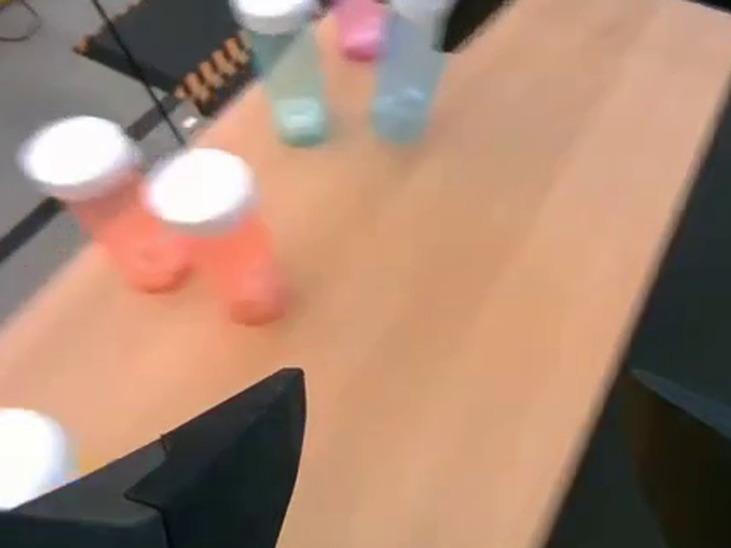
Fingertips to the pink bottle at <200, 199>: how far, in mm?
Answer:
92 mm
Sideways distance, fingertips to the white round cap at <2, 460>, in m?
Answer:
0.094 m left
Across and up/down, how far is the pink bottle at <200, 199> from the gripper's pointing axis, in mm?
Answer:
68 mm left, then 31 mm up
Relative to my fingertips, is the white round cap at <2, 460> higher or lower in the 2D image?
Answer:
lower
